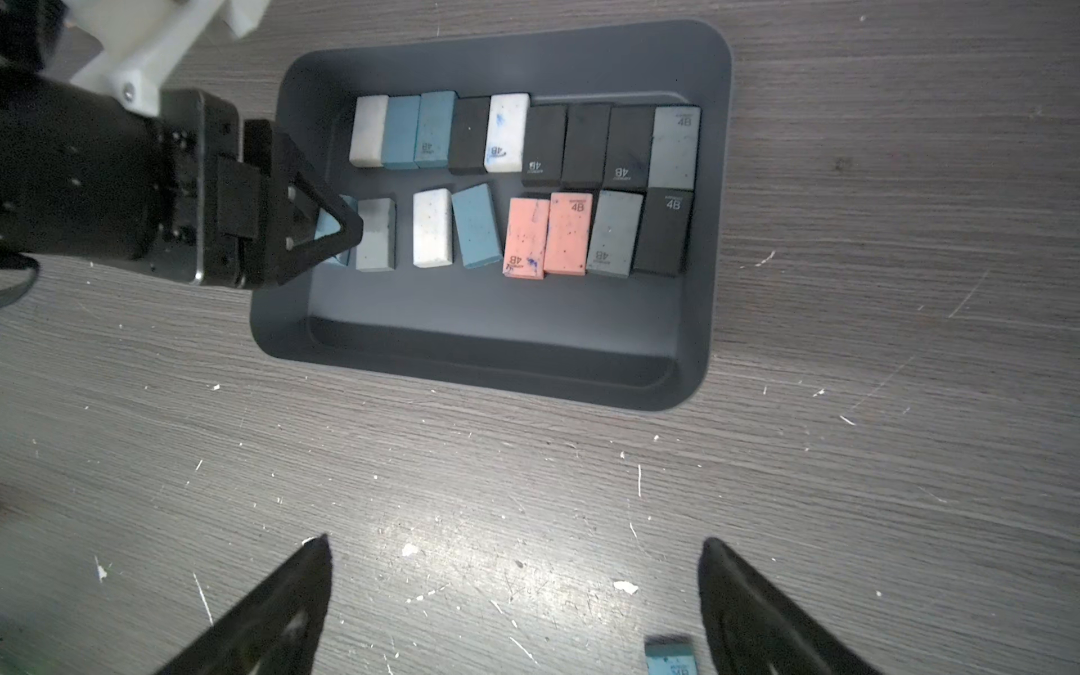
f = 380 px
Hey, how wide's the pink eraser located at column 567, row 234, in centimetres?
Maybe 2.4cm.
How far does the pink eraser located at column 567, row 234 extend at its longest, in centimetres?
Estimated 4.6cm.
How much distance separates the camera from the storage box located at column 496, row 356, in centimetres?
24.3cm.
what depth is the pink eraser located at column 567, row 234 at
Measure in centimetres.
The pink eraser located at column 567, row 234 sits about 22.6cm away.
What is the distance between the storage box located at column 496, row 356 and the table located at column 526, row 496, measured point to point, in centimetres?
They're about 8.3cm apart.
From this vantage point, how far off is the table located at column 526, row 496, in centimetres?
It's about 23.4cm away.
